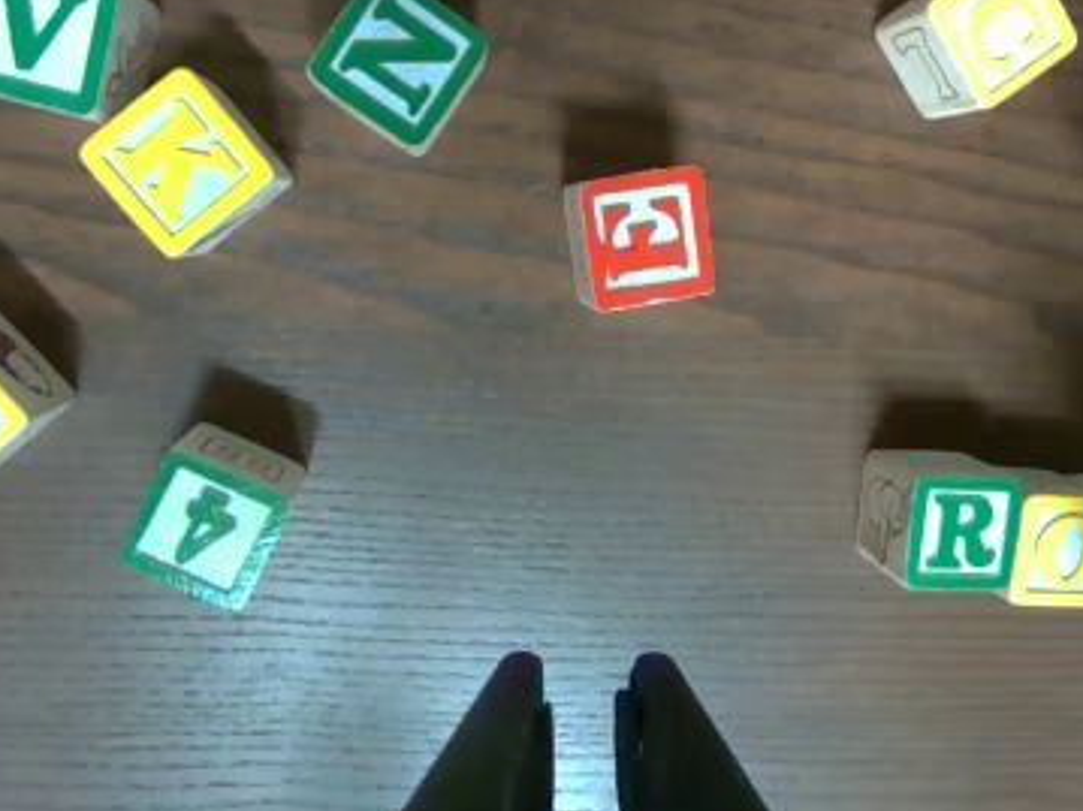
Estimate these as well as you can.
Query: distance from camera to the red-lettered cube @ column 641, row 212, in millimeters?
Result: About 226 millimeters.
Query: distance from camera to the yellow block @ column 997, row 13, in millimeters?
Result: About 232 millimeters.
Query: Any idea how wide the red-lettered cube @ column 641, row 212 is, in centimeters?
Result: About 3.2 centimeters.
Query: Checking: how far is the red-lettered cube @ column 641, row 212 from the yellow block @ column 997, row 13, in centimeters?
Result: I'd say 9.8 centimeters.
